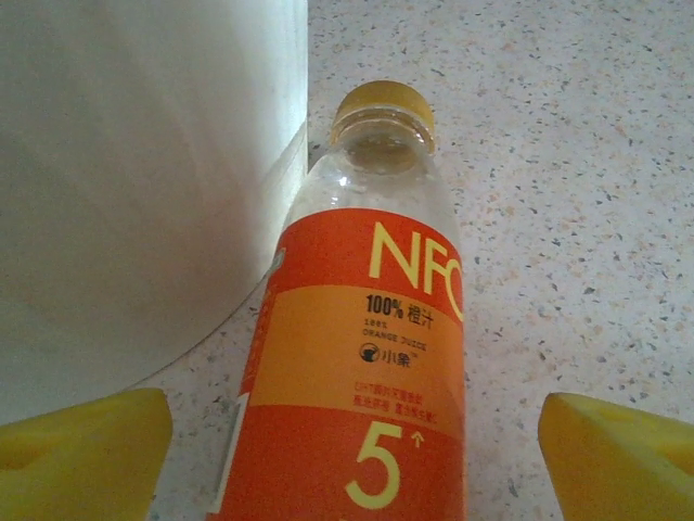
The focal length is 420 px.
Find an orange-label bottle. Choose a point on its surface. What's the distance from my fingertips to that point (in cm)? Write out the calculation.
Where the fingertips would meet: pixel (352, 415), depth ≈ 9.3 cm
Orange-label bottle: pixel (350, 429), depth ≈ 8.0 cm
Forward = object depth − fingertip depth = 8.0 − 9.3 = -1.3 cm
Right of the fingertips ≈ -0.1 cm
Down from the fingertips ≈ -0.2 cm
Total distance = √(forward² + right² + down²) = √((-1.3)² + (-0.1)² + (-0.2)²) = 1.3 cm
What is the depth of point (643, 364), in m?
0.149
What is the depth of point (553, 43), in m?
0.232
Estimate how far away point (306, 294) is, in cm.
9.9
